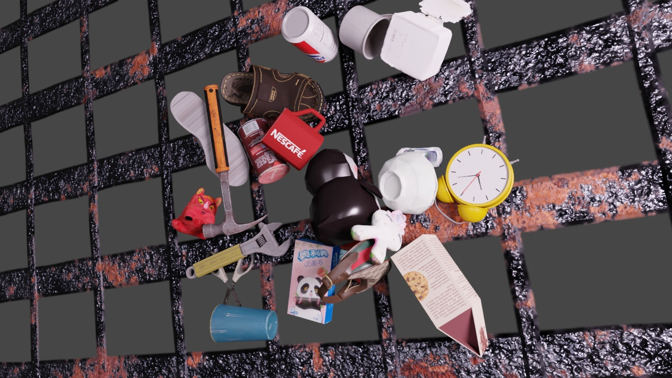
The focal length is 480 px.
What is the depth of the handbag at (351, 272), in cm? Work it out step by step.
Edges: (317, 293), (374, 244)
Actual size across the view: about 13.3 cm
Size in the image = sqrt((374 - 317)^2 + (293 - 244)^2) = 75 px
Depth = focal length * actual size / size in the image = 480 * 13.3 / 75 = 85.1 cm
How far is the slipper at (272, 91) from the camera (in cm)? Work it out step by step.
Edges: (220, 85), (323, 104)
Actual size across the view: about 22.2 cm
Size in the image = sqrt((323 - 220)^2 + (104 - 85)^2) = 105 px
Depth = focal length * actual size / size in the image = 480 * 22.2 / 105 = 101.5 cm
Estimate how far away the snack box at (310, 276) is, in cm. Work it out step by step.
Edges: (317, 241), (307, 320)
Actual size across the view: about 15.7 cm
Size in the image = sqrt((317 - 307)^2 + (320 - 241)^2) = 80 px
Depth = focal length * actual size / size in the image = 480 * 15.7 / 80 = 94.2 cm
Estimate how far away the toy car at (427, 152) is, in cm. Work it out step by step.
Edges: (400, 148), (441, 162)
Actual size across the view: about 8.1 cm
Size in the image = sqrt((441 - 400)^2 + (162 - 148)^2) = 43 px
Depth = focal length * actual size / size in the image = 480 * 8.1 / 43 = 90.4 cm
